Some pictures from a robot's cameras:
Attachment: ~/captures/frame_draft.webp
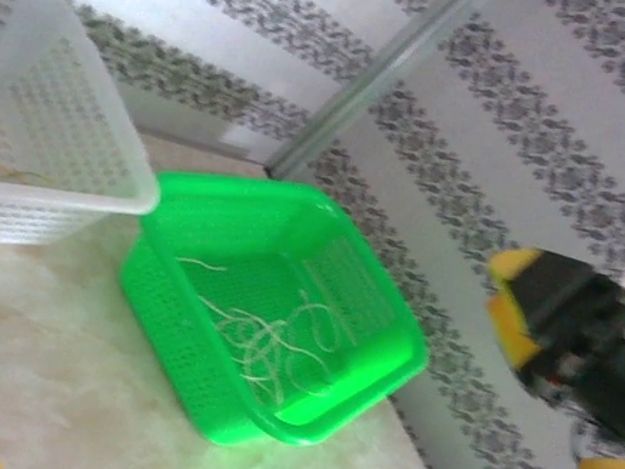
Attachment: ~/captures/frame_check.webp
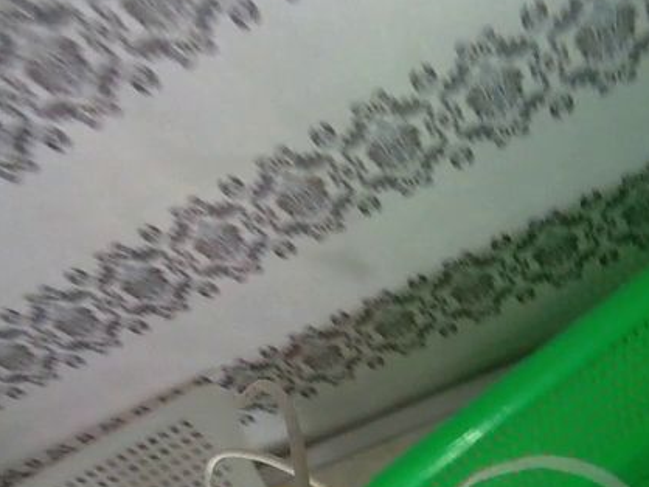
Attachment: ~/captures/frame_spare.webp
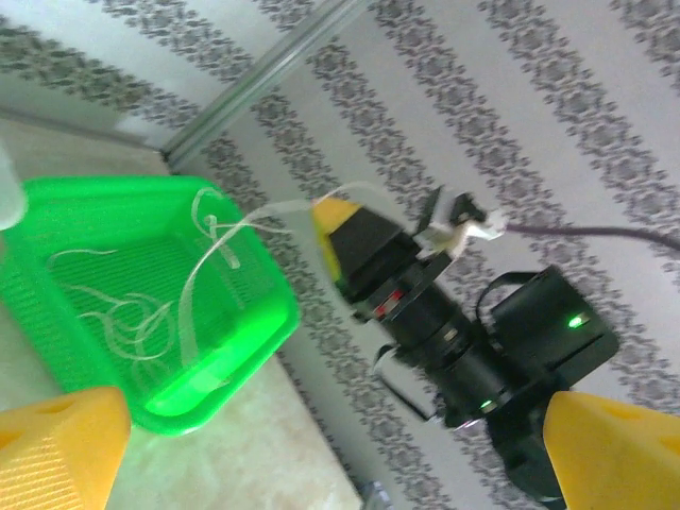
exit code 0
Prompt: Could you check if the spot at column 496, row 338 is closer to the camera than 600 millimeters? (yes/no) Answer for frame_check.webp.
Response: Yes

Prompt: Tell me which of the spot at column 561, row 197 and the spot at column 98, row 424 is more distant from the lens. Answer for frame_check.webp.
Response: The spot at column 98, row 424

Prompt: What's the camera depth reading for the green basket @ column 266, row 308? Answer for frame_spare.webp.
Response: 652 millimeters

